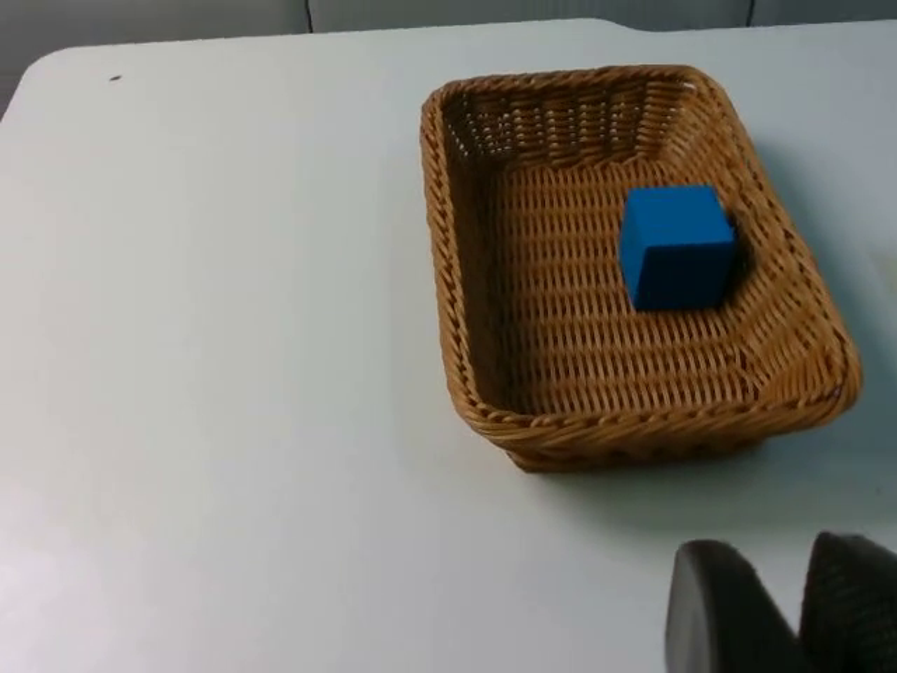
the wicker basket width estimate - 19.8cm
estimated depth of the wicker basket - 45.8cm
